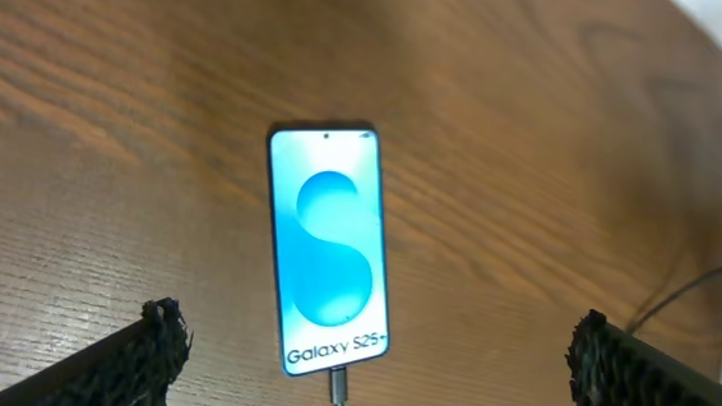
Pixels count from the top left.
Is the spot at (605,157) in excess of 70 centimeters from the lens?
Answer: nope
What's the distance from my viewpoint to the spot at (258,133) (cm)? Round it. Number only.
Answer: 26
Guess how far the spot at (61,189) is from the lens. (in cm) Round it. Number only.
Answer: 22
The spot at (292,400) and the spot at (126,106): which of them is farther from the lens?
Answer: spot at (292,400)
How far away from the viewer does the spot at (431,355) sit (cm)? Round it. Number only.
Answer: 32
